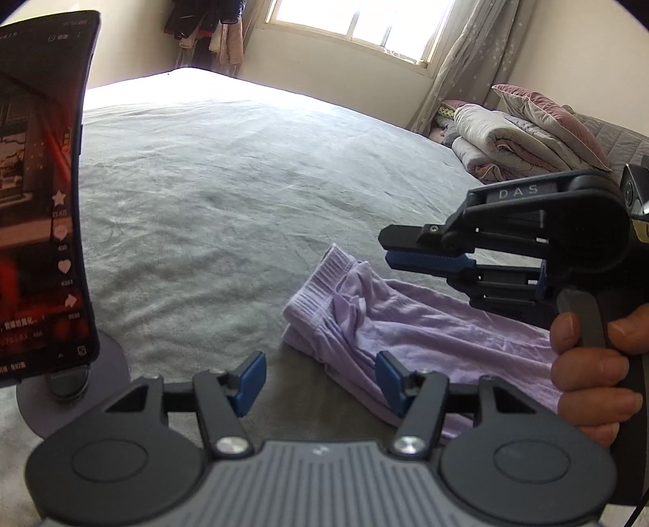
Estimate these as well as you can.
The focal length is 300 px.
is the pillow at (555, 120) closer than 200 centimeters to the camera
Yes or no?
Yes.

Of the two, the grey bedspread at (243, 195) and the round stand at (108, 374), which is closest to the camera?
The round stand.

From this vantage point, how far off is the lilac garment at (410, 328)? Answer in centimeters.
22.4 centimeters.

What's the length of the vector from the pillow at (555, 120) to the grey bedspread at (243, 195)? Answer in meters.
1.177 meters.

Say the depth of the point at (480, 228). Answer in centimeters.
13.3 centimeters.

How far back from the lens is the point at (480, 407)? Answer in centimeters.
7.0 centimeters.

